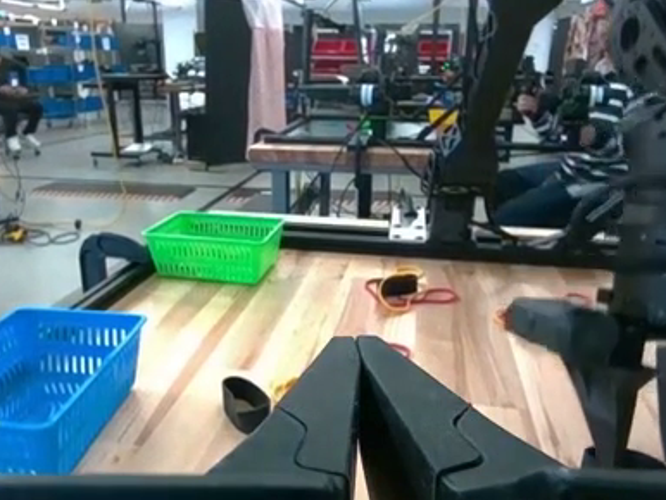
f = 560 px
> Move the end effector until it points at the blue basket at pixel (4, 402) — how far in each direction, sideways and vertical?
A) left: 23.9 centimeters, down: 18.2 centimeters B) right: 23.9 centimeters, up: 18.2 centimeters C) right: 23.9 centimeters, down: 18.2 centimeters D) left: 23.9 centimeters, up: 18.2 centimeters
A
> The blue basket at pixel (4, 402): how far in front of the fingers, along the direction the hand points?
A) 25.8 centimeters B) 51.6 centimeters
A
